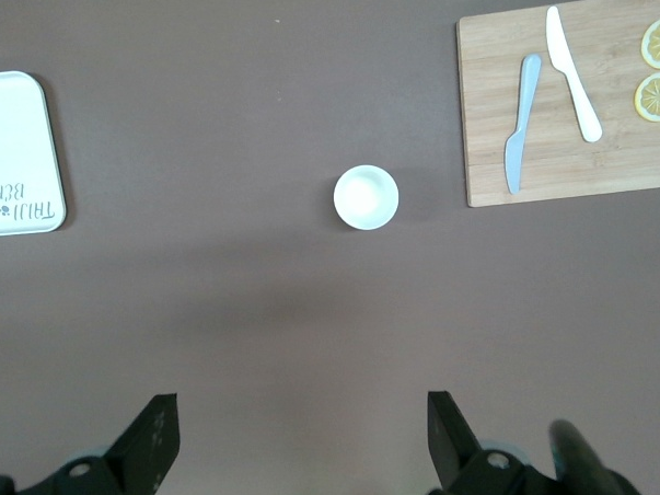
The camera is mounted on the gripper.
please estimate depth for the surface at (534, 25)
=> 525mm
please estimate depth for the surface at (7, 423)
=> 670mm
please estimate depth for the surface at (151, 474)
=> 127mm
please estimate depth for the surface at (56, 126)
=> 584mm
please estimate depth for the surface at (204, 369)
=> 638mm
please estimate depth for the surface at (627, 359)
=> 603mm
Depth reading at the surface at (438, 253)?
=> 590mm
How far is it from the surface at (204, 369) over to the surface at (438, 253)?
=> 386mm
